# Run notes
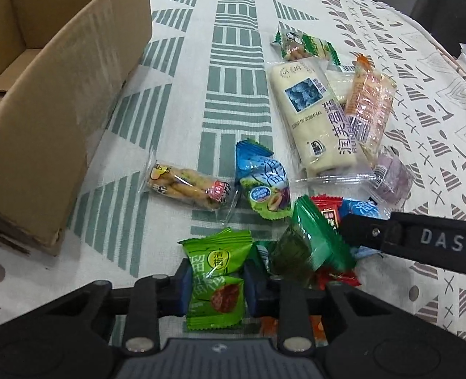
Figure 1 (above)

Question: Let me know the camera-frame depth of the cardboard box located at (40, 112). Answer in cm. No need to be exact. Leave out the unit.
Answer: 9

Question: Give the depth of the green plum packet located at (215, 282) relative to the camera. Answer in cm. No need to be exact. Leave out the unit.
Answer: 13

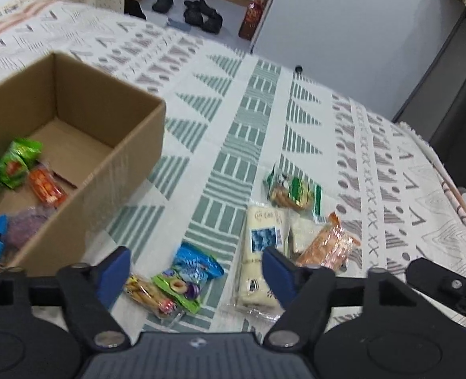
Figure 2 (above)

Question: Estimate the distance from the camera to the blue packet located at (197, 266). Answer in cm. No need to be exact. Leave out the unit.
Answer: 25

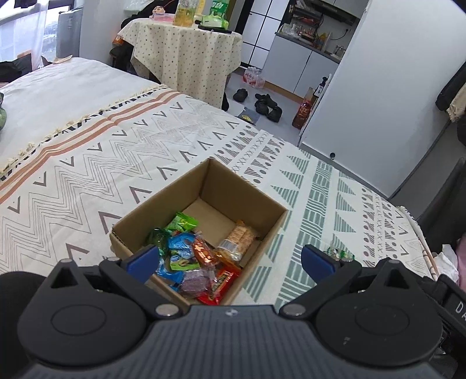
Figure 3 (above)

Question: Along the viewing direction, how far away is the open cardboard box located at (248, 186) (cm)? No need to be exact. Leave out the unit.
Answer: 33

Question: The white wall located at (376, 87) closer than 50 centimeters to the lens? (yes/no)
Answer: no

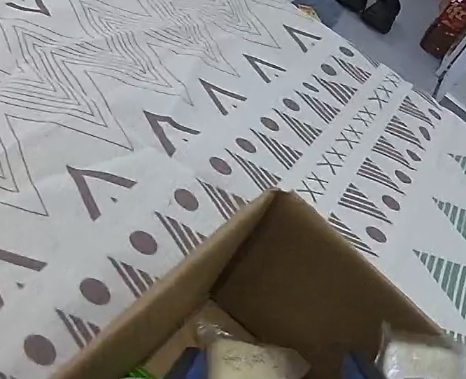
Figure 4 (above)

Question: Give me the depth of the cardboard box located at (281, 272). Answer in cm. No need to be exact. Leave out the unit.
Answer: 24

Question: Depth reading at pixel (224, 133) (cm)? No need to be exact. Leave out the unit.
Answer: 39

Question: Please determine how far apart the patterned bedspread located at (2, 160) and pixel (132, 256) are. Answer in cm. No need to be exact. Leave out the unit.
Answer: 10

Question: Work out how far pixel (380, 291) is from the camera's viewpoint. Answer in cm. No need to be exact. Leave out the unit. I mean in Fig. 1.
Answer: 17

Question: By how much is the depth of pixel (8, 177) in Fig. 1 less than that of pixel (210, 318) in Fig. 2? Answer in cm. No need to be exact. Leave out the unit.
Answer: 17

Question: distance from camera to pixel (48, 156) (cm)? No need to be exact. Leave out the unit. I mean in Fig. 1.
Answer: 10

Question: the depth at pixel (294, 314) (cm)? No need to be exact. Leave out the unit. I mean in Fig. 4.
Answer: 25

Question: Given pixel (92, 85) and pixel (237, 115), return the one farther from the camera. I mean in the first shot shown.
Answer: pixel (237, 115)

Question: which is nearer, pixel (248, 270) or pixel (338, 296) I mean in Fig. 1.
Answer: pixel (338, 296)

